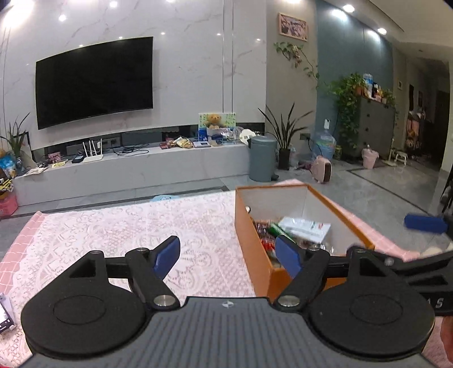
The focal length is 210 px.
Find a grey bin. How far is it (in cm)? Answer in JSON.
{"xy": [262, 158], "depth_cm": 179.7}
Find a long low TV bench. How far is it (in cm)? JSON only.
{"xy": [136, 170], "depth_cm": 167.5}
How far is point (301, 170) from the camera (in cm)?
213.6
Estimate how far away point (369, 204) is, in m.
1.431
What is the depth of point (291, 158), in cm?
220.1
